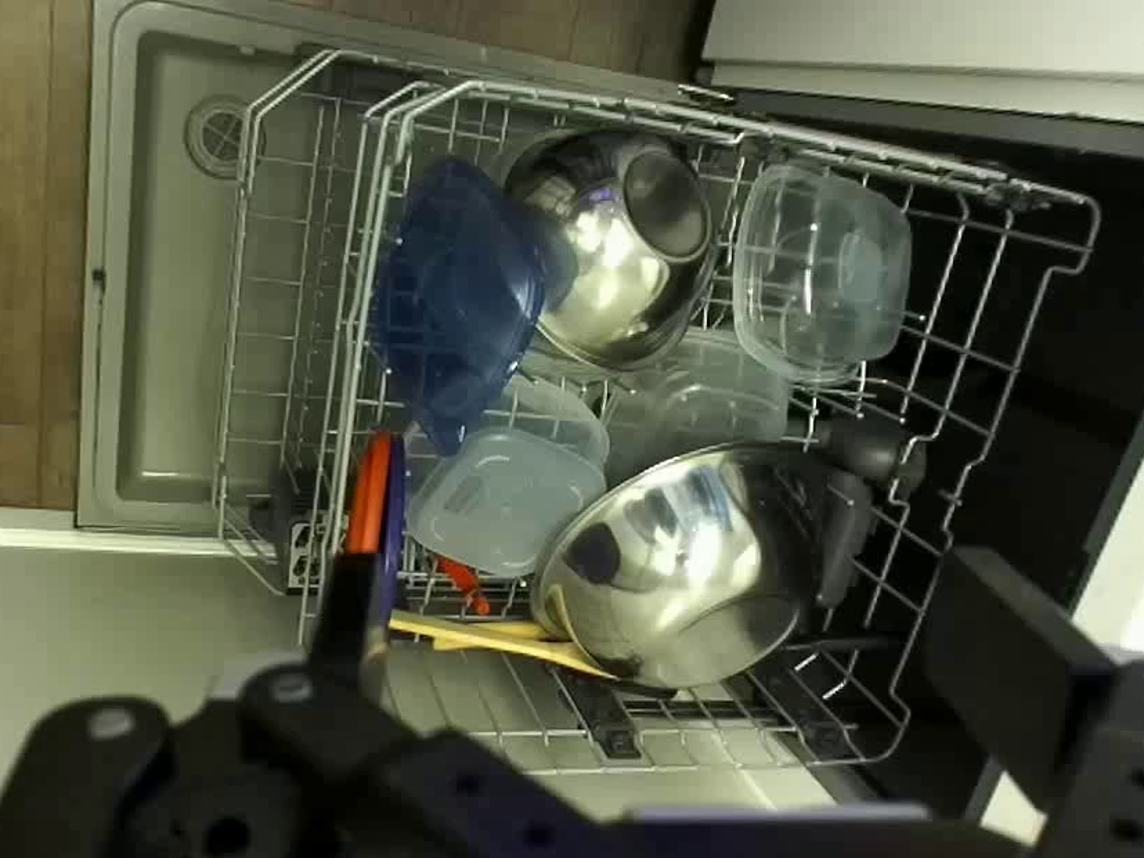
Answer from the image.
The silver bowl at (606, 184) less wide than 70 mm? Return a boolean. false
In this picture, how far from the camera is the silver bowl at (606, 184)? 738 mm
